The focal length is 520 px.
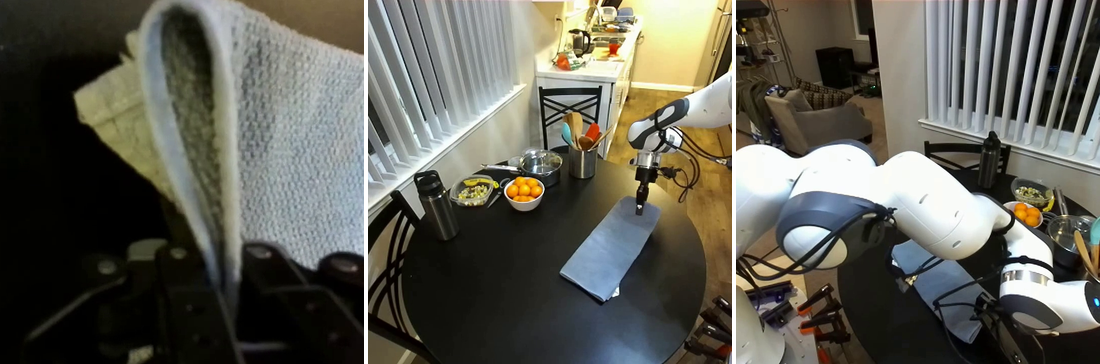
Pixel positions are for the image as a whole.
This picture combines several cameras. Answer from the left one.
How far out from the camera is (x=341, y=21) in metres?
0.280

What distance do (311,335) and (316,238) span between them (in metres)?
0.168

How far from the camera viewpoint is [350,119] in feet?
0.856

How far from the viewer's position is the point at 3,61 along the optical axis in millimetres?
154

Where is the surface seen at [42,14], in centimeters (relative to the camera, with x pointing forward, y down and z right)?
(16.1, -5.4, -4.4)

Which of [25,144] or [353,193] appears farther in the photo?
[353,193]

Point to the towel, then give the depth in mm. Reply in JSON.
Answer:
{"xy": [343, 158], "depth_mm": 263}

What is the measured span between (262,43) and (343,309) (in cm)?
12.5

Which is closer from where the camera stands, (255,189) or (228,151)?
(228,151)

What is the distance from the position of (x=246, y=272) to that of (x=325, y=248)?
0.488ft

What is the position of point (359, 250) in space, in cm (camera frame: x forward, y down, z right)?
(28.9, 3.6, 9.1)

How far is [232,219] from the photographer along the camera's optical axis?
137mm

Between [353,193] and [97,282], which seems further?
[353,193]

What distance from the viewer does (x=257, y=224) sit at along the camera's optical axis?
224mm

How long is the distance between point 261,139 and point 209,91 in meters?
0.072

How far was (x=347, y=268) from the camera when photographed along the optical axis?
12.6cm

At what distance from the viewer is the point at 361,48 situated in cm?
29.7

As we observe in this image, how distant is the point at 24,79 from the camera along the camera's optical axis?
0.524 ft
